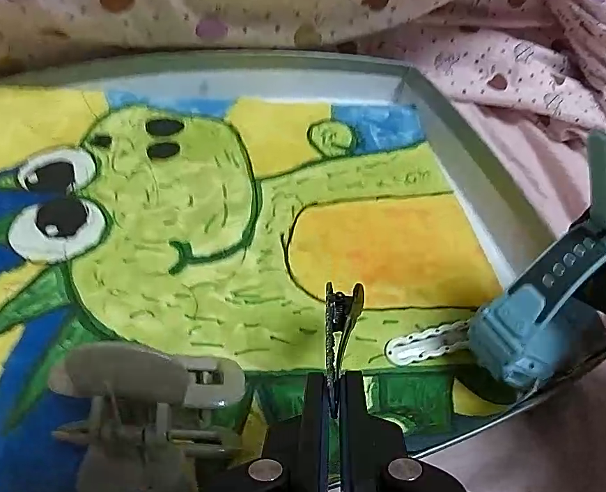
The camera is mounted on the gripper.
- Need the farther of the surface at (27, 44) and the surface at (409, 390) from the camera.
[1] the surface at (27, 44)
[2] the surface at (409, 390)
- [1] the surface at (27, 44)
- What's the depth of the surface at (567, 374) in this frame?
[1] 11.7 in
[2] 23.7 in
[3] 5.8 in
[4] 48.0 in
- [3] 5.8 in
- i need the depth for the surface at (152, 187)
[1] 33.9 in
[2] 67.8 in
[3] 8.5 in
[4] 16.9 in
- [3] 8.5 in
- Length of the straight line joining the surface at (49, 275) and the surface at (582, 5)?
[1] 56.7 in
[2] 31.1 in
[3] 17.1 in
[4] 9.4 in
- [3] 17.1 in
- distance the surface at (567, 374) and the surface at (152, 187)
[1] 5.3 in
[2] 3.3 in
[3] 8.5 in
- [3] 8.5 in
